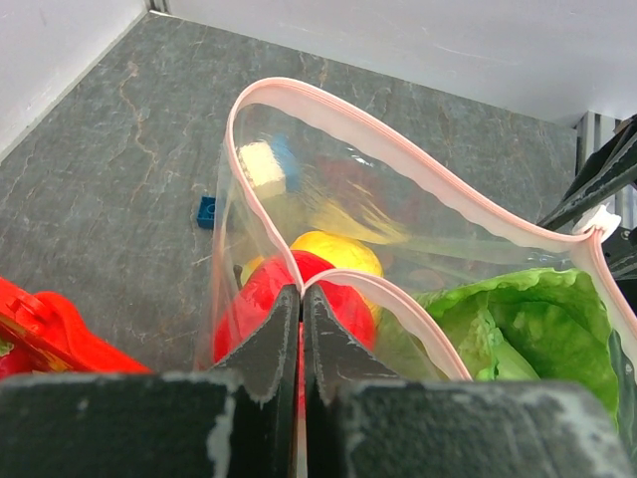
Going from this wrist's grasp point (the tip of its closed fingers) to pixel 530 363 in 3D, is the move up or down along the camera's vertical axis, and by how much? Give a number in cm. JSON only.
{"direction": "down", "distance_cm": 3.0}

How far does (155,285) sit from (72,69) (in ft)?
1.243

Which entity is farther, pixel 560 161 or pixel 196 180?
pixel 560 161

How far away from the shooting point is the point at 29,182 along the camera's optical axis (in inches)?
20.26

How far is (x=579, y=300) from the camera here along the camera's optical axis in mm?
161

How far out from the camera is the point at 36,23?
54.2 centimetres

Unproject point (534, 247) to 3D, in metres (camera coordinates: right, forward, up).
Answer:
(0.088, 0.176, -0.003)

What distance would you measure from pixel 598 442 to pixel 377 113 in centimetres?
62.4

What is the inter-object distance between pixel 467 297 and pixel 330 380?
0.124 metres

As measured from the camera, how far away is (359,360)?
3.27 inches

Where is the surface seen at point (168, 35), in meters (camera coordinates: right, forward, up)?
(-0.239, 0.675, 0.324)

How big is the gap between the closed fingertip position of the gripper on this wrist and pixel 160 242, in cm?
38.0

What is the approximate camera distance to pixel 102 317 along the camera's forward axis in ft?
1.434

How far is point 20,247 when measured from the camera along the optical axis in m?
0.470

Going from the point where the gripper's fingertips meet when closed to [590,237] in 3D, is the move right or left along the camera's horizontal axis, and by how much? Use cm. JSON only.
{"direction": "right", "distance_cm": 11.2}

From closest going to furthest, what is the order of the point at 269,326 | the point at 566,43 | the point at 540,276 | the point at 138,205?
the point at 269,326, the point at 540,276, the point at 138,205, the point at 566,43

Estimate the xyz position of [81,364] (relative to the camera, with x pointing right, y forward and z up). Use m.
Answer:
(-0.106, 0.187, -0.056)

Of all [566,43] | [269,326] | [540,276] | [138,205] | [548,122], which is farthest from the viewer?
[548,122]

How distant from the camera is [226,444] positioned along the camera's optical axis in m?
0.033

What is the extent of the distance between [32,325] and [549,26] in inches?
26.14

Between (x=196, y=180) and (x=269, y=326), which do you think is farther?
(x=196, y=180)

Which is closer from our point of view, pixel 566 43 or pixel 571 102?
pixel 566 43

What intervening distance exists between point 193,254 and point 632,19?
605 mm

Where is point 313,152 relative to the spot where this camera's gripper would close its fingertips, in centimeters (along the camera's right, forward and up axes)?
(0.3, 3.3, 5.5)

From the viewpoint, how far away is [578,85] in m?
0.624

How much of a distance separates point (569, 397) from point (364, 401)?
0.62 inches

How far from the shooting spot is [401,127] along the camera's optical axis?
1.995 feet
